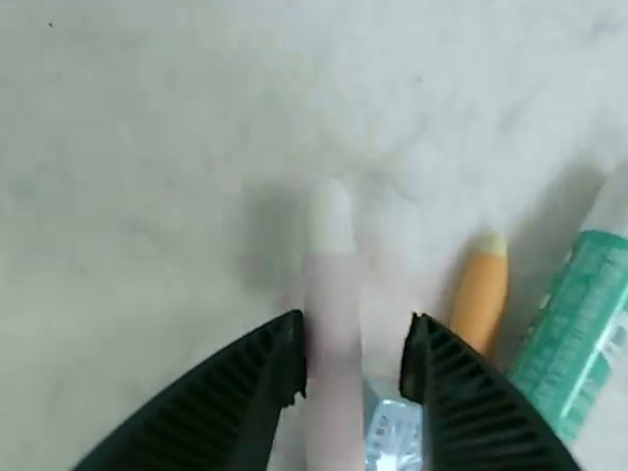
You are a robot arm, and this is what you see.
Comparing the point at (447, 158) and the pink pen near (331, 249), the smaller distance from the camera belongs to the pink pen near (331, 249).
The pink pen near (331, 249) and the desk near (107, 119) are 62 mm apart.
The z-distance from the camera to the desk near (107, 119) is 142 mm.
